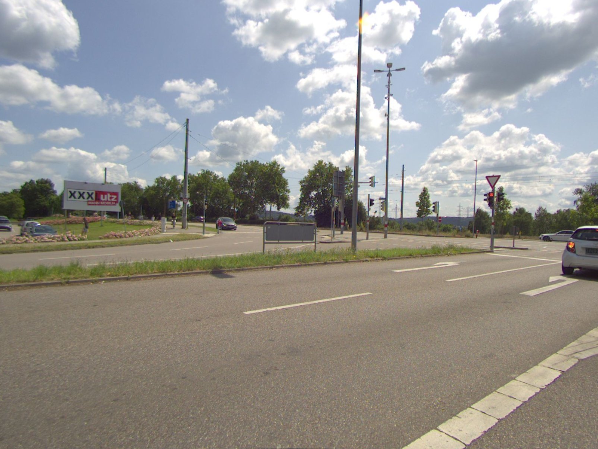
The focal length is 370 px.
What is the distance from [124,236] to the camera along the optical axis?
2345 centimetres

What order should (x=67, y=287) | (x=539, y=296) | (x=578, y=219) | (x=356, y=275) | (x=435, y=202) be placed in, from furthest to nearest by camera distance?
(x=578, y=219)
(x=435, y=202)
(x=356, y=275)
(x=539, y=296)
(x=67, y=287)

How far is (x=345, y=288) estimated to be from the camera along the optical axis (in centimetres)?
767

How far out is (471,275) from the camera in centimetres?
995

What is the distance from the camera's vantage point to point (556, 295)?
7.84m

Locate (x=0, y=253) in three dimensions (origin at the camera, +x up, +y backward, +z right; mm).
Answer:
(-1197, -15750, -12901)

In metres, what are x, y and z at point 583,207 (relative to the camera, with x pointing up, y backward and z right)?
(2.30, -52.70, 40.47)

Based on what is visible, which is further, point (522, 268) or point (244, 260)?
point (522, 268)

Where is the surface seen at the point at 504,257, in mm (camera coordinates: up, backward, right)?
(-1297, -15263, 8449)

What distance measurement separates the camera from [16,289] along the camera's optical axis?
250 inches

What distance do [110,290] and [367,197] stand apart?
25.0 meters

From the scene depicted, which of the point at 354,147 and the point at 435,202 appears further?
the point at 435,202

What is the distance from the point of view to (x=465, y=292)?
769cm

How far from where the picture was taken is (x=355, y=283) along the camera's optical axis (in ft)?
26.9

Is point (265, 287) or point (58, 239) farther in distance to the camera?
point (58, 239)

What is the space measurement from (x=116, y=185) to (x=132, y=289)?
6009 centimetres

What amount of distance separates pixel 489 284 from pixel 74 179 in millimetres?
61966

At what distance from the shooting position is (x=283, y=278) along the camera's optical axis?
8.35 metres

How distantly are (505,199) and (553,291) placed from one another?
5843 centimetres

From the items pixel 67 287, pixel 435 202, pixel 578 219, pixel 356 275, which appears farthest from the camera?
pixel 578 219

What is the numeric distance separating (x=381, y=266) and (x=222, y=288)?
559cm

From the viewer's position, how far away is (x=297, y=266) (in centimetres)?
1023

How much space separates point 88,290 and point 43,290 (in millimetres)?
733
